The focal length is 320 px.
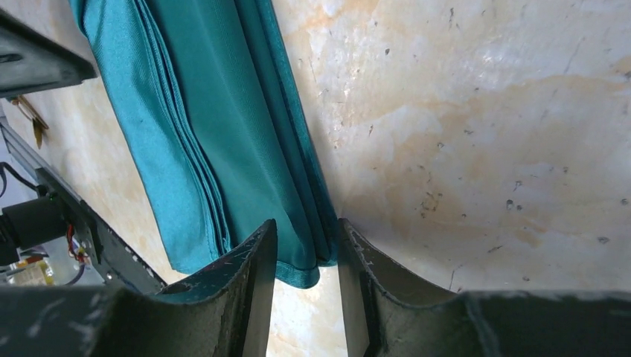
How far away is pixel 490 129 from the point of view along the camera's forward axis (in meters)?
0.10

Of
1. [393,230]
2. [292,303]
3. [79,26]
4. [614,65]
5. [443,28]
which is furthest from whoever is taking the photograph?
[79,26]

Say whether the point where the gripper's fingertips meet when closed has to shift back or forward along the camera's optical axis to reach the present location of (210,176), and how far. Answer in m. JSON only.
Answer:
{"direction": "forward", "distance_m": 0.052}

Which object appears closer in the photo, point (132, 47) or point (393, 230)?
point (393, 230)

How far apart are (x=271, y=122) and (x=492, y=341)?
12.7 centimetres

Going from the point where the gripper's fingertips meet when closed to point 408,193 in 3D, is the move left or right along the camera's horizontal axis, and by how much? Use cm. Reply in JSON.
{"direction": "right", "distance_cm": 4.0}

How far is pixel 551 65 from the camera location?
0.283ft

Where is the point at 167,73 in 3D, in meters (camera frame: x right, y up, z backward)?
(-0.089, 0.064, -0.191)

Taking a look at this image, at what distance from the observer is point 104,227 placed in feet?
1.30

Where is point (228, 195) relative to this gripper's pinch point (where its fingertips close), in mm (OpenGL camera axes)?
(-49, 12, -46)

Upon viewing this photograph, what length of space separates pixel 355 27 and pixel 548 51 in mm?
62

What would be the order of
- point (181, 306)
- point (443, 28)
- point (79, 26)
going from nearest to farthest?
point (181, 306)
point (443, 28)
point (79, 26)

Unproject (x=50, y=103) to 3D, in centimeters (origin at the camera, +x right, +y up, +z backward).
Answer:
(-31.5, 9.1, -37.8)

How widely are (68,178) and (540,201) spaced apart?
530mm

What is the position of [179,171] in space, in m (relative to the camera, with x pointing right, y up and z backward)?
(-0.092, 0.006, -0.217)

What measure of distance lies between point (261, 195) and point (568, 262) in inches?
5.17

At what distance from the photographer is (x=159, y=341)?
1.58 inches

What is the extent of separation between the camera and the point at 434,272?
12.9 cm

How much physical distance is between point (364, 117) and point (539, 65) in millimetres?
58

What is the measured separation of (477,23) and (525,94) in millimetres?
25

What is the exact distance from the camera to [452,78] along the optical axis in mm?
103

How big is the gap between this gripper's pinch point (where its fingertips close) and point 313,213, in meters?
0.006

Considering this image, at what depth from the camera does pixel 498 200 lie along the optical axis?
0.346 feet

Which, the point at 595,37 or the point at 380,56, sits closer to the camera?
the point at 595,37

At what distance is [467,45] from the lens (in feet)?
0.32

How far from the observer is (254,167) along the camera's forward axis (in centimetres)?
16.8

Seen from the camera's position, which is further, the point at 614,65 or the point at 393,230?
the point at 393,230
